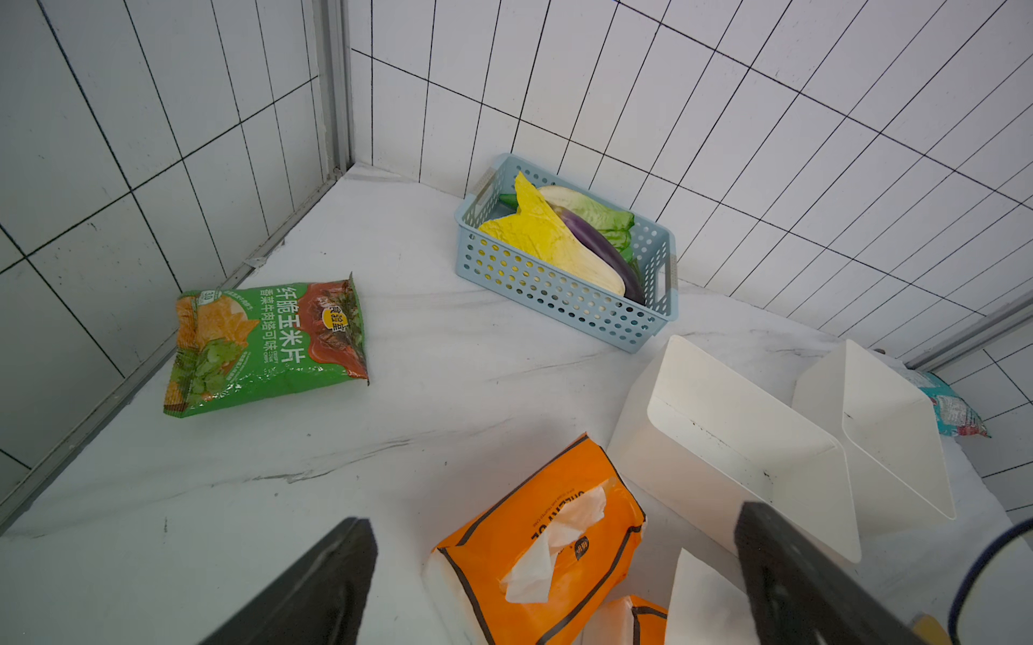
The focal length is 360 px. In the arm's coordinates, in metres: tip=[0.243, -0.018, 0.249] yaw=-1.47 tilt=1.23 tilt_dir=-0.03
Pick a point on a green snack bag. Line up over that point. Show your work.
Green snack bag: pixel (266, 346)
Spot straight below the gripper: (422, 621)
Offset right in the image ≈ -0.165 m
Offset up in the image ≈ 0.164 m
Image right, in the arm's axes = (cos(yaw), sin(yaw)) = (cos(-1.47), sin(-1.47)) = (0.101, -0.995)
Image up, in the arm's axes = (-sin(yaw), cos(yaw)) = (0.995, 0.101)
Move = offset right × image right + offset up × image up = -0.165 × (0.101, -0.995) + 0.164 × (0.995, 0.101) = (0.147, 0.181) m
Goal = tip + move = (0.243, -0.018) + (0.147, 0.181) = (0.390, 0.163) m
Length of the move = √(0.147² + 0.181²) = 0.233 m
Lined up before the move (within 0.02 m)? 0.233 ≥ 0.02, so no
